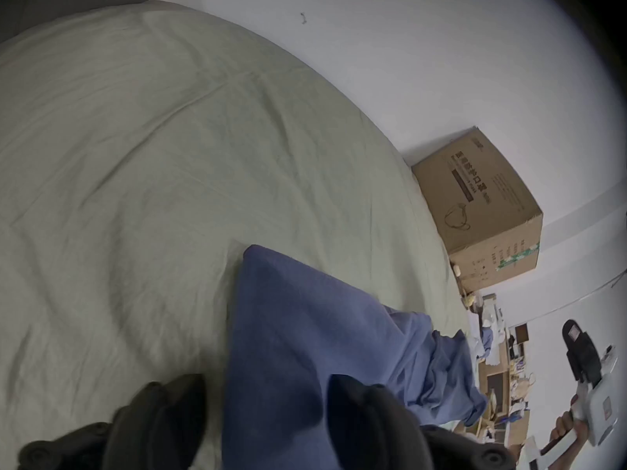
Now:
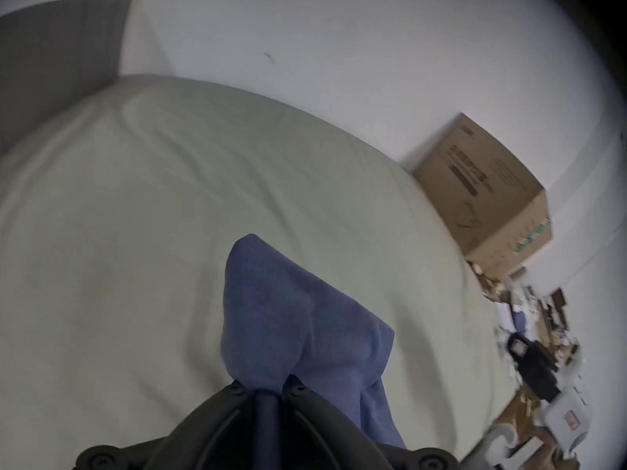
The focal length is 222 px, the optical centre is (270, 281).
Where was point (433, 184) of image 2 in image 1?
[430, 182]
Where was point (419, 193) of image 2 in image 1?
[415, 184]
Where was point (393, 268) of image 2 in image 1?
[386, 216]
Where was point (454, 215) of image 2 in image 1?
[444, 216]
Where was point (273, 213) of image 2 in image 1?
[268, 109]
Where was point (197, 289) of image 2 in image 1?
[154, 125]
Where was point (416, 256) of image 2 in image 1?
[407, 223]
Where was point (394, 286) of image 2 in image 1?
[386, 231]
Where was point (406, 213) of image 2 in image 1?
[402, 188]
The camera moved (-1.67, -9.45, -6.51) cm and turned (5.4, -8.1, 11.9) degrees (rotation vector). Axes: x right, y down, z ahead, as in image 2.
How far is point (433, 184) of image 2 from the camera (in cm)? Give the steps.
In image 1: (430, 182)
Lens distortion: too large to triangulate
Depth ≈ 86.1 cm
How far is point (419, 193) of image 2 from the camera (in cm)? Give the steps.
In image 1: (415, 184)
Lens distortion: too large to triangulate
Depth ≈ 80.0 cm
